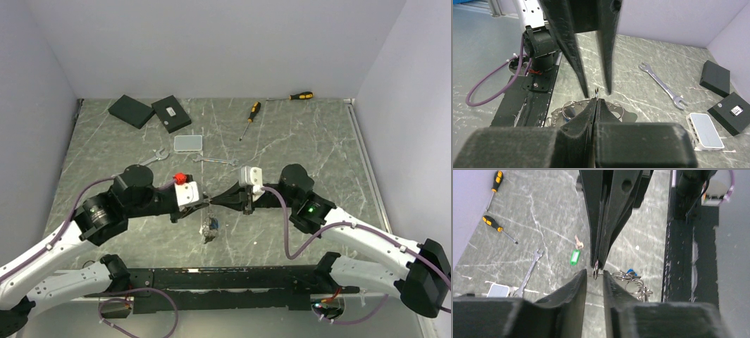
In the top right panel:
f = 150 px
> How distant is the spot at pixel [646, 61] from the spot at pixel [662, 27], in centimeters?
Approximately 22.1cm.
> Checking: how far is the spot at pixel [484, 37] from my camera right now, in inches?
Approximately 20.8in.
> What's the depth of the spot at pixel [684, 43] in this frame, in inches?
Approximately 30.8in.
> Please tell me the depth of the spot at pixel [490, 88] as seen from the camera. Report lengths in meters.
Approximately 0.413m.
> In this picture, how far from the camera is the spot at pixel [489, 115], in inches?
Approximately 14.5in.
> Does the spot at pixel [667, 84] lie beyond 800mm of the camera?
Nope.
